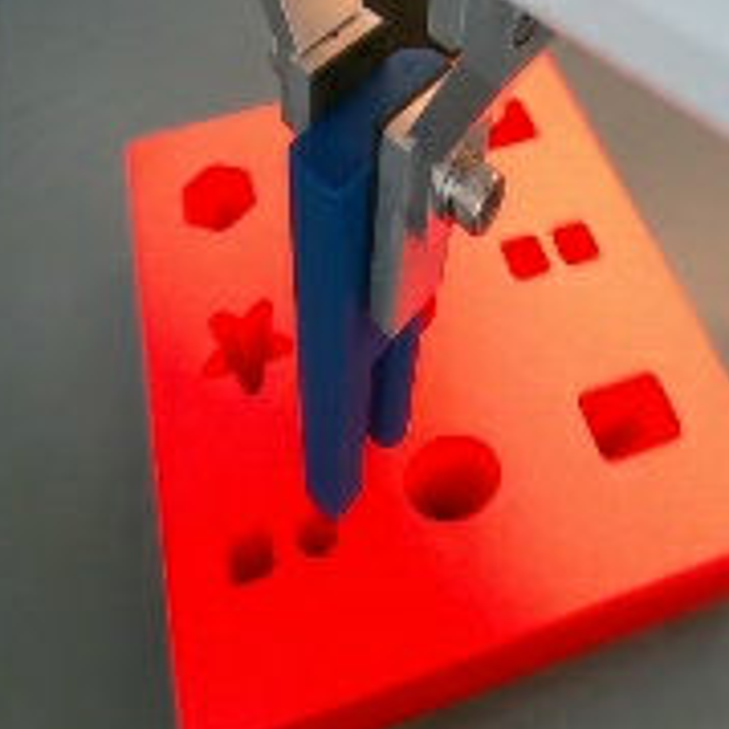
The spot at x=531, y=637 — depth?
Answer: The spot at x=531, y=637 is at a depth of 0.222 m.
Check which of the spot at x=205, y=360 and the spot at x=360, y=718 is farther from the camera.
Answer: Of the spot at x=205, y=360 and the spot at x=360, y=718, the one with the larger depth is the spot at x=205, y=360.
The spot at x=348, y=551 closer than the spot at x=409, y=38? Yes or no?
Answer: Yes
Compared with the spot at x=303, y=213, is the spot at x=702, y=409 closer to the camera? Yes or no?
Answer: No
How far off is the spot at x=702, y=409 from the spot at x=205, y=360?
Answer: Going straight from the spot at x=205, y=360 to the spot at x=702, y=409 covers 0.200 m.
